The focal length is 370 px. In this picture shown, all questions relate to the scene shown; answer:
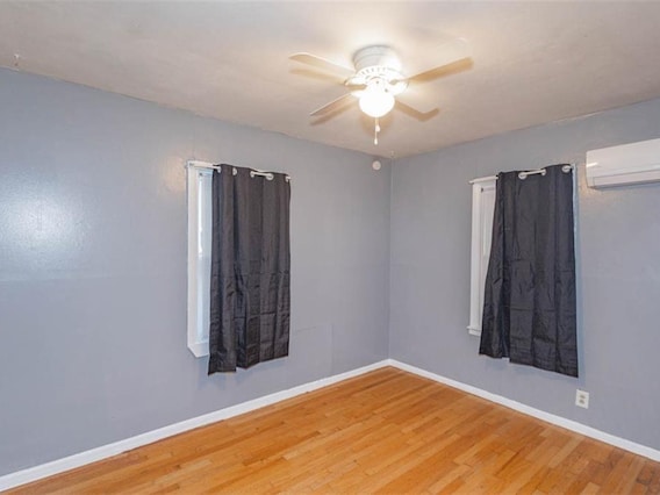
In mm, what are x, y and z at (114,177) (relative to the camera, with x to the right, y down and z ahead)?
(-1429, -468, 2530)

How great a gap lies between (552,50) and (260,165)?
2.23 m

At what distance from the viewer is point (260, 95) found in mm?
2508

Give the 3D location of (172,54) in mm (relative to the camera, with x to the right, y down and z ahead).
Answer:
(-819, -1010, 1975)

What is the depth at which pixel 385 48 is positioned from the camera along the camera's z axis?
1.81 metres

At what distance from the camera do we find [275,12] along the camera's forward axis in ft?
5.21

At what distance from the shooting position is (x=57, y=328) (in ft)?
7.71

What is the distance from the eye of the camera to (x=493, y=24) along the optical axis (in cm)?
163

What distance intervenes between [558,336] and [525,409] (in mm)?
745

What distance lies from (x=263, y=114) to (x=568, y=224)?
246 cm

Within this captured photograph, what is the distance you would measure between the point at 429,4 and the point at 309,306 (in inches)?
105

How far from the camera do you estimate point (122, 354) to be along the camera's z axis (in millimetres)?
2574

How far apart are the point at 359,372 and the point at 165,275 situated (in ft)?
7.45

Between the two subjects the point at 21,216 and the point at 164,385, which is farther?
the point at 164,385

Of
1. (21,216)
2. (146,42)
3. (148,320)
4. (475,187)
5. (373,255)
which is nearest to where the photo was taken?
(146,42)

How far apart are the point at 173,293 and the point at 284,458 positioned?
54.7 inches

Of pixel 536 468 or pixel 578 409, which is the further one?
pixel 578 409

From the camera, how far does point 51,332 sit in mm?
2333

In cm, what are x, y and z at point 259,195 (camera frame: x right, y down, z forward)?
(-58, -43, 310)

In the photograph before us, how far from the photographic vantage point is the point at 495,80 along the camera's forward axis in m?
2.18

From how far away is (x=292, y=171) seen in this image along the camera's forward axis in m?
3.43

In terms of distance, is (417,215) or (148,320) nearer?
(148,320)

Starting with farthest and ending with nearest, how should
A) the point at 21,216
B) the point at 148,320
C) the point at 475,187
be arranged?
1. the point at 475,187
2. the point at 148,320
3. the point at 21,216
